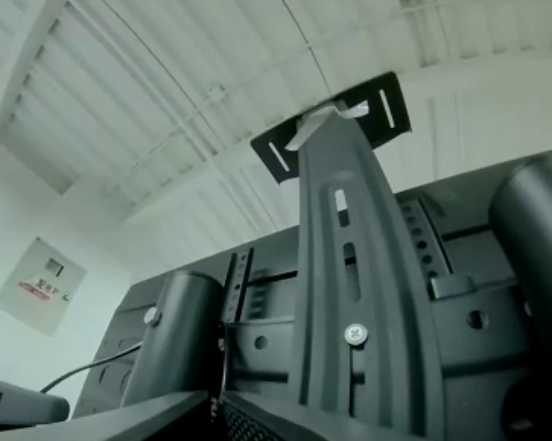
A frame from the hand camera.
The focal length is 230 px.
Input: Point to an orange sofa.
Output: not visible
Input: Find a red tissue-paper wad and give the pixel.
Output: not in view
Input: Locate a column and estimate the distance from the camera (cm).
Output: <175, 339>, 11.6 cm
